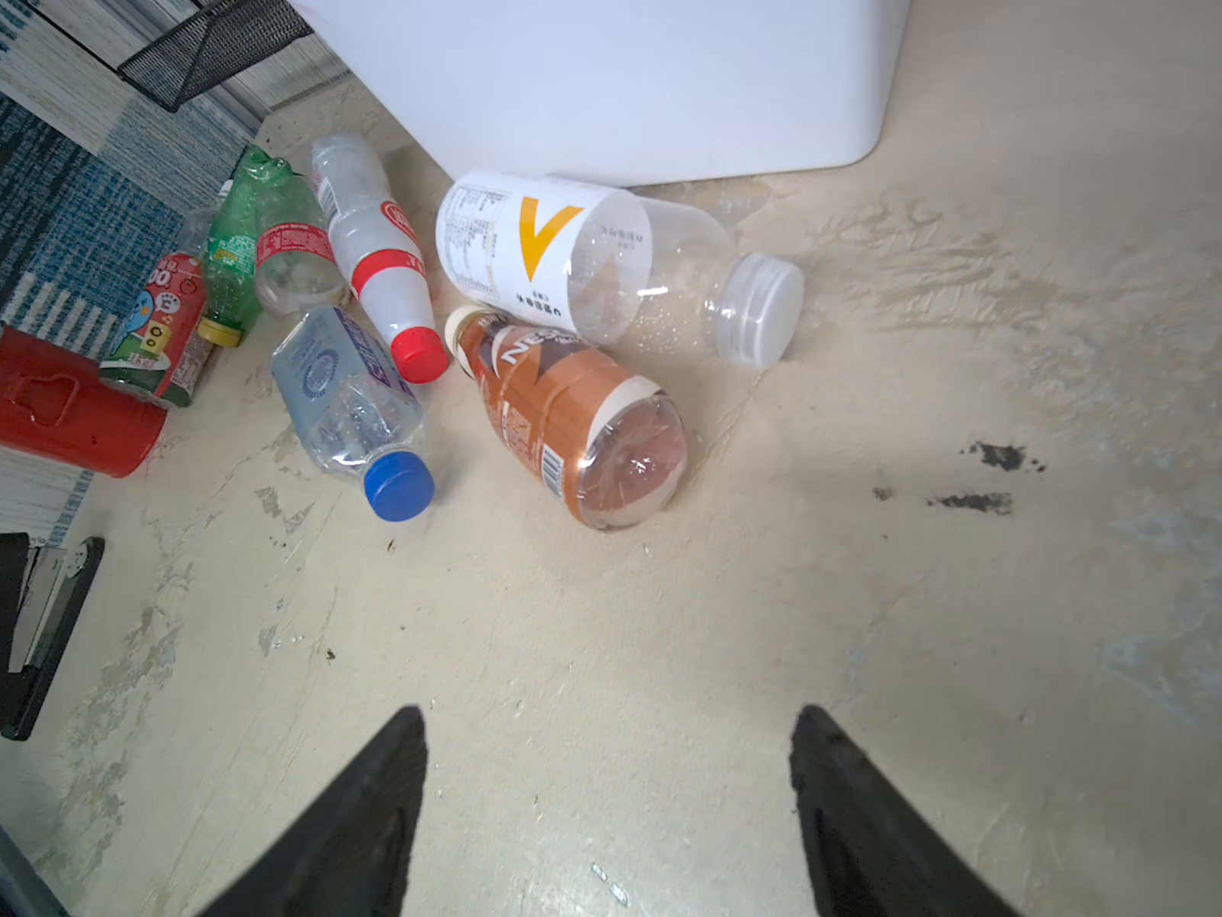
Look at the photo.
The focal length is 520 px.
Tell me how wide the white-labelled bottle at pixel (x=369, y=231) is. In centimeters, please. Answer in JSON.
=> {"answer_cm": 5.1}
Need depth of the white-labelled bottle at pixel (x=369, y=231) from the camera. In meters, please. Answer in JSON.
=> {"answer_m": 0.336}
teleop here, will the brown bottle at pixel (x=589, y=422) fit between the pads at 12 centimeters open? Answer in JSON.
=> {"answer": true}
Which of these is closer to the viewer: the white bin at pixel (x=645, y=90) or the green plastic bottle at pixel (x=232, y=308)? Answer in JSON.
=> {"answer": "white bin"}
